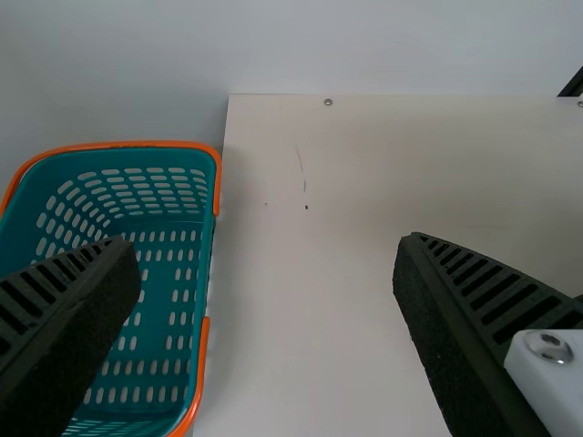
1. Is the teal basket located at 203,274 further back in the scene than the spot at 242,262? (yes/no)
no
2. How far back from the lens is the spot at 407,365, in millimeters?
409 millimeters
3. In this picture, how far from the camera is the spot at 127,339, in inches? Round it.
20 inches
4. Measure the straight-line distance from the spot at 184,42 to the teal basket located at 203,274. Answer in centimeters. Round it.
36 centimeters
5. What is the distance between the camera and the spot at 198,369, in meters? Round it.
0.33 meters
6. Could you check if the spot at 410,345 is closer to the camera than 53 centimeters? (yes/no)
yes
